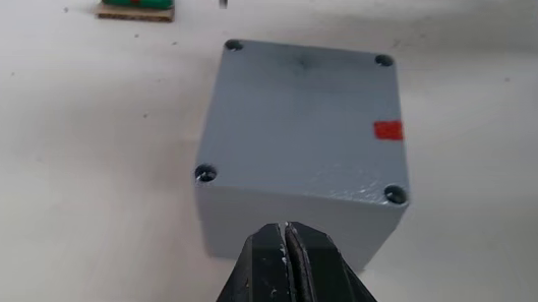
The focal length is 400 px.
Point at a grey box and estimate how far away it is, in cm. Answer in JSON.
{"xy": [301, 142], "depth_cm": 13.9}
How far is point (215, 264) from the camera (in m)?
0.17
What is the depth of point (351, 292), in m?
0.07
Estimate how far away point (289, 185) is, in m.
0.13
